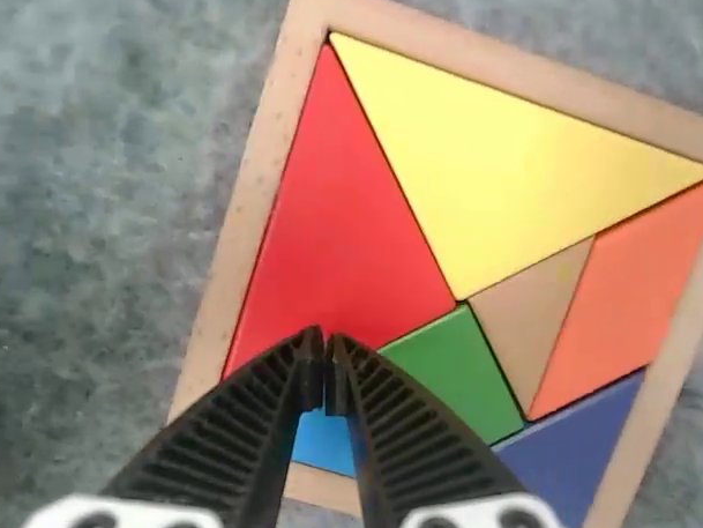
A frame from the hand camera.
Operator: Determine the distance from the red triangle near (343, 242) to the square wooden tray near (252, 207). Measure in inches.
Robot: It's about 1.0 in.
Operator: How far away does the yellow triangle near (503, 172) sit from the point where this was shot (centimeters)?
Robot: 12.8 cm.
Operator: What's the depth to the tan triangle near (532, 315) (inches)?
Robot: That's 5.2 in.
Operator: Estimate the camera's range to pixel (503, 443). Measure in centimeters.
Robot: Maybe 13.8 cm.
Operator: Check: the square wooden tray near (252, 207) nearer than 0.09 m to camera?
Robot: No
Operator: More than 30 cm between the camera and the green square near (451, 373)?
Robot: No
